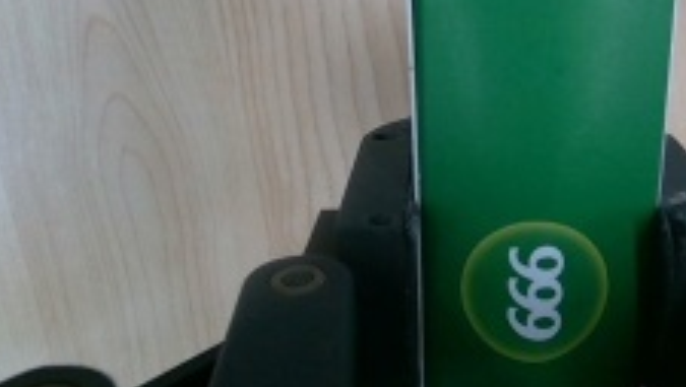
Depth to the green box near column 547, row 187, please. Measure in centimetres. About 7.7 cm.
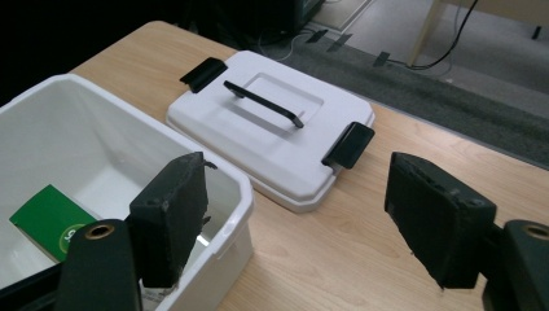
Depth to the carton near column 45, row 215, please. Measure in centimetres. About 16.8 cm.
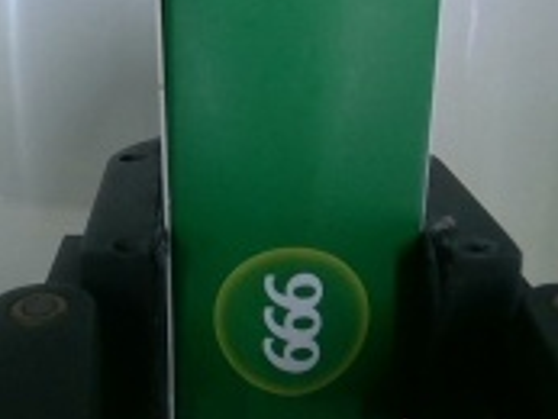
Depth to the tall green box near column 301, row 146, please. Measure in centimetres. About 7.9 cm.
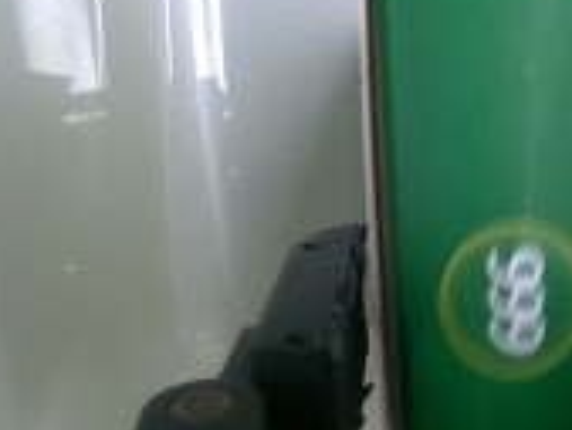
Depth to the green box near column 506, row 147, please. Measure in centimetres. About 7.3 cm.
